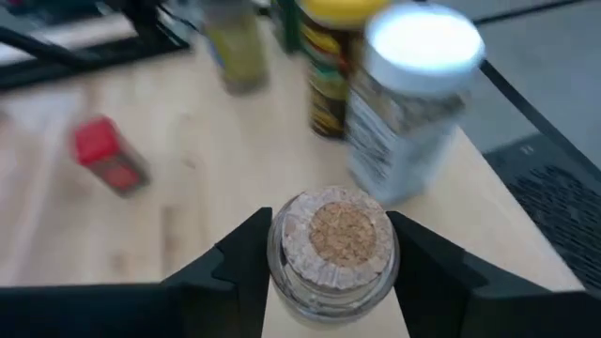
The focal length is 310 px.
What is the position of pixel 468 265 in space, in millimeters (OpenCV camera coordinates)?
(37, 21, 68)

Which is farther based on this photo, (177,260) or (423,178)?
(177,260)

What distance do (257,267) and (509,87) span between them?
5.725 feet

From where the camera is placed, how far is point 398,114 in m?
0.13

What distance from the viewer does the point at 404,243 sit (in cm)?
8.7

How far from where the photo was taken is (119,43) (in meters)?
0.58

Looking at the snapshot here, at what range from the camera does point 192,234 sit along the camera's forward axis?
362 mm

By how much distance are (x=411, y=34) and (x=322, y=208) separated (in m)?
0.09

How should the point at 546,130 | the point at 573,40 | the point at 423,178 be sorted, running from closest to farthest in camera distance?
1. the point at 423,178
2. the point at 546,130
3. the point at 573,40

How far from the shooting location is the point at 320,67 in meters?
0.18

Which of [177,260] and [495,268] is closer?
[495,268]

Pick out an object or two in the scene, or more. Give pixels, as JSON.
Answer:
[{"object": "cork-topped glass jar", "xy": [331, 246]}]

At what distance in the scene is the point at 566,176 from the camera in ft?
1.71

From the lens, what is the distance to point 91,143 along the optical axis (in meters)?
0.35

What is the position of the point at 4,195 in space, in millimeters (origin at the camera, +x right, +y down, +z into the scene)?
(-411, 33, 417)

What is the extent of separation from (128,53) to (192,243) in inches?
16.07

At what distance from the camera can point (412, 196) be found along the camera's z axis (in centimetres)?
20.2

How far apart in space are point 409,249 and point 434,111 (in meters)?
0.07
